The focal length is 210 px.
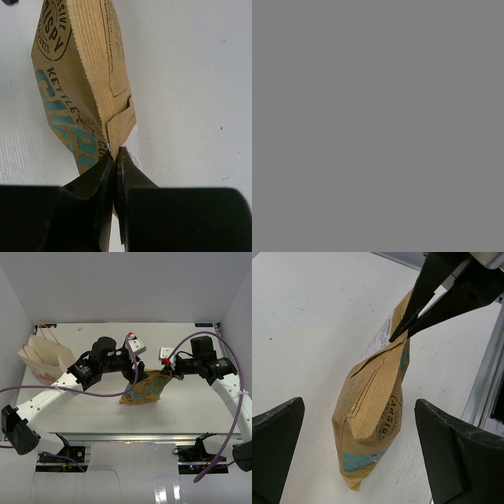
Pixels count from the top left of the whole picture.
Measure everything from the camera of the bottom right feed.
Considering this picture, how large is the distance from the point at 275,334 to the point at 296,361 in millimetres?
95

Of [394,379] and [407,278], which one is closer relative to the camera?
[394,379]

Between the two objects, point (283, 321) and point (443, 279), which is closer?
point (443, 279)

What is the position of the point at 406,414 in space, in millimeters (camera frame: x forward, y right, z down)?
(447, 60, 79)

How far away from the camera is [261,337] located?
489mm

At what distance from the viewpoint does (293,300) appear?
538mm

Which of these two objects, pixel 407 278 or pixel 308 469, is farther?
pixel 407 278

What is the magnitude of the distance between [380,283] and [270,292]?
30.3 centimetres

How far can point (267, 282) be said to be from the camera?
1.816 ft

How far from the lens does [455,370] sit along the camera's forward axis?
494 millimetres

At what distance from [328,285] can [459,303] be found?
495 mm

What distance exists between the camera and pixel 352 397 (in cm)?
17.8

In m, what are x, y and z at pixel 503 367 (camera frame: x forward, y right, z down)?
(0.502, 0.296, -0.025)

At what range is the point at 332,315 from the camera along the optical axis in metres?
0.528

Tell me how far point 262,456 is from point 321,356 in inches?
16.19

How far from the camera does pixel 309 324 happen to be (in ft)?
1.683

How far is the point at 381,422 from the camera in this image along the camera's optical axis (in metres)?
0.174
